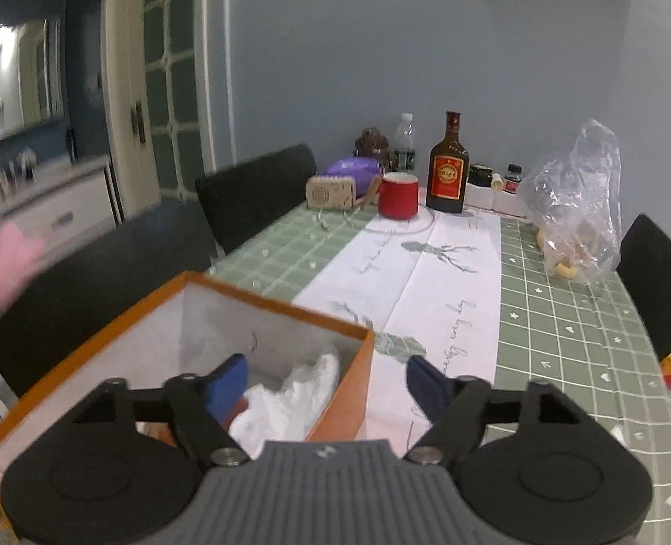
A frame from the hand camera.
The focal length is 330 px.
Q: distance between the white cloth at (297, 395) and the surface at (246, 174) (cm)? I get 57.9 cm.
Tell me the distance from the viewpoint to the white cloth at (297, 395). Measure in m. The white cloth at (297, 395) sits about 0.278 m away.
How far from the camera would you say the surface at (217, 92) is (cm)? Roughly 106.9 cm.
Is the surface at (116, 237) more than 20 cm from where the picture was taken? Yes.
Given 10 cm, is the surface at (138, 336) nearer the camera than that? No.
